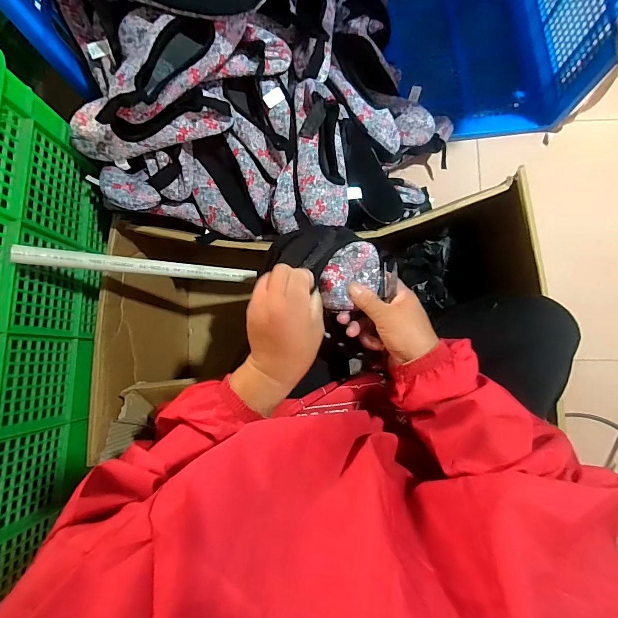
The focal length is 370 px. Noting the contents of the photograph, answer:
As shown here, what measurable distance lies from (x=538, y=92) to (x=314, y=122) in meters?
0.71

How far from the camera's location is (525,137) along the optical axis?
0.99m

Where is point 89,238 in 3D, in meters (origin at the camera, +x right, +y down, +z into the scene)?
(-0.405, -0.130, 0.682)

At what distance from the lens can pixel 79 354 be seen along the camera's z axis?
64.8 centimetres

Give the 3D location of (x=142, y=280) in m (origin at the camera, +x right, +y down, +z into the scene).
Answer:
(-0.340, -0.058, 0.752)

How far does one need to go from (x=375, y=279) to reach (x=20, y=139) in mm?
540

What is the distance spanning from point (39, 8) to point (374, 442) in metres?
0.81

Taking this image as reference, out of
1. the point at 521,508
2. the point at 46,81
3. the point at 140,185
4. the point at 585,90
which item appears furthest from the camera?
the point at 46,81

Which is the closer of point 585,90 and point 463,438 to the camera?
point 463,438

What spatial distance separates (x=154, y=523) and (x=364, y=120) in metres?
0.70

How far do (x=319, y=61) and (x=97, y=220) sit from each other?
50.0 centimetres

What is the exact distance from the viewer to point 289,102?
64.9cm

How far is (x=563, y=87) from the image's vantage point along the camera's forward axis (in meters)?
0.87

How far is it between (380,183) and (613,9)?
566mm

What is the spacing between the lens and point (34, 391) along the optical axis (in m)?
0.56

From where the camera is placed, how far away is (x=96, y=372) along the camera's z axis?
64.2cm

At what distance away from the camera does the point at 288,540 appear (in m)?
0.27

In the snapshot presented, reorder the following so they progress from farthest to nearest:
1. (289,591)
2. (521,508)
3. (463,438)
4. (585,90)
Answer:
(585,90) → (463,438) → (521,508) → (289,591)

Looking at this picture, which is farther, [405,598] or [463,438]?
[463,438]

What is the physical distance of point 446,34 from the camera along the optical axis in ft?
3.29

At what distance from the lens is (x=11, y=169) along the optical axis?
1.704 ft

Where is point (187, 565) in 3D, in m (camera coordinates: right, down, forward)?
(-0.076, 0.161, 0.232)

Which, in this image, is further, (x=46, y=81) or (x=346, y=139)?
(x=46, y=81)
